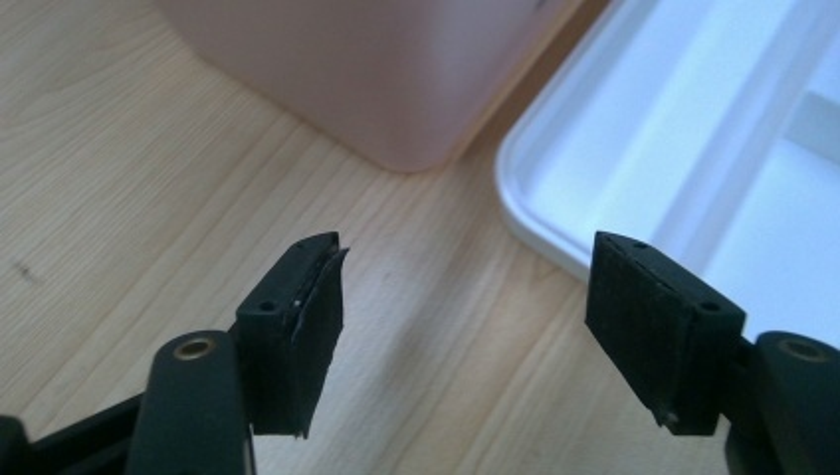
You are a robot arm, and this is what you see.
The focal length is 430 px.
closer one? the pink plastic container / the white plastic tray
The pink plastic container.
